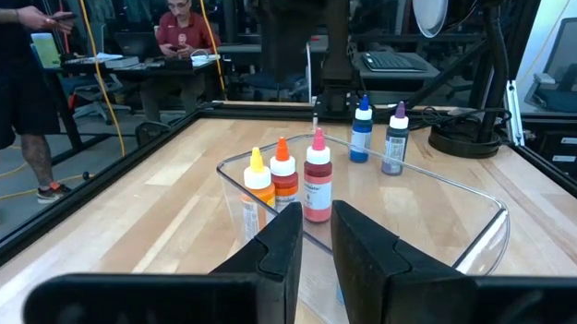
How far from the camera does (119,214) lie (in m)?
0.406

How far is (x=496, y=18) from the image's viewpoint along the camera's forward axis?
0.472 m

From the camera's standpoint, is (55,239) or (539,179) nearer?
(55,239)

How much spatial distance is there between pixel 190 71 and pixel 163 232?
172.9 cm

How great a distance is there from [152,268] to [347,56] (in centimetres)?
52.9

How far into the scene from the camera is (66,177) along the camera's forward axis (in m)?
2.189

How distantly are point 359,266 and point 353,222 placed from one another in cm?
1.5

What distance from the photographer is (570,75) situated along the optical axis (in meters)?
1.295

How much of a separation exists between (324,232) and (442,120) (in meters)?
0.421

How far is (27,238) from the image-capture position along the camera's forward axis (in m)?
0.353

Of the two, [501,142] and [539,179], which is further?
[501,142]

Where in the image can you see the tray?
(474,192)

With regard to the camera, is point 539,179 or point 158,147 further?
point 158,147

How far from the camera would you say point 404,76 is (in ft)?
3.437

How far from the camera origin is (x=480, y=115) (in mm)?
620

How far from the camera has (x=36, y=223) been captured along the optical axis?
1.207 ft

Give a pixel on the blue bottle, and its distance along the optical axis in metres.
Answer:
[362,132], 0.512 metres

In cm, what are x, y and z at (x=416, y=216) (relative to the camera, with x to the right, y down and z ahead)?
(17.1, 7.3, 39.6)

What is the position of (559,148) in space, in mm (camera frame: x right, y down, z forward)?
(593, -30, 640)
